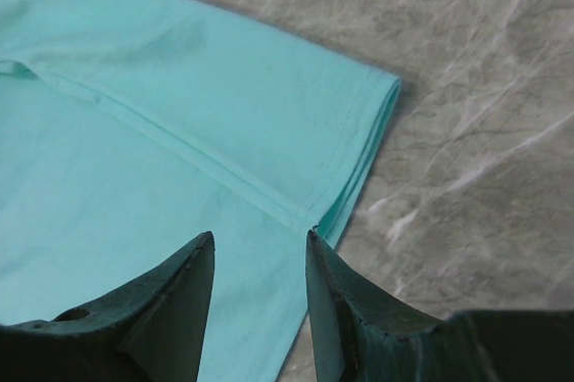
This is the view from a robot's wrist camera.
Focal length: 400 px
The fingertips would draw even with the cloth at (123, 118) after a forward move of 14.2cm.
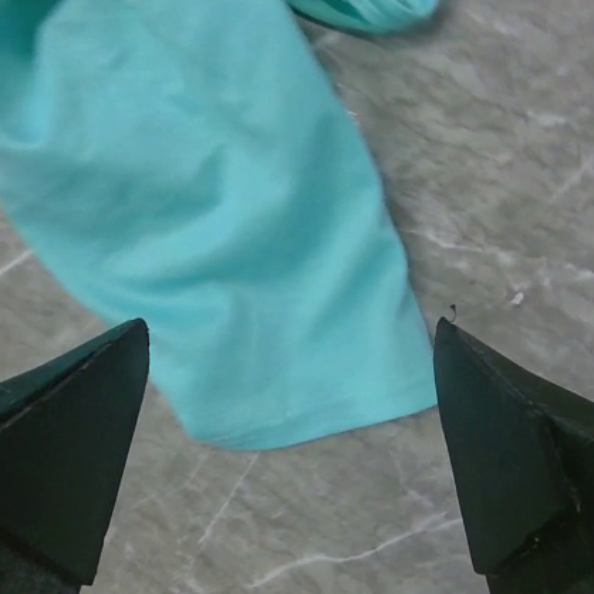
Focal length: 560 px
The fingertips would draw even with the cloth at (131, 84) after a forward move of 13.0cm.
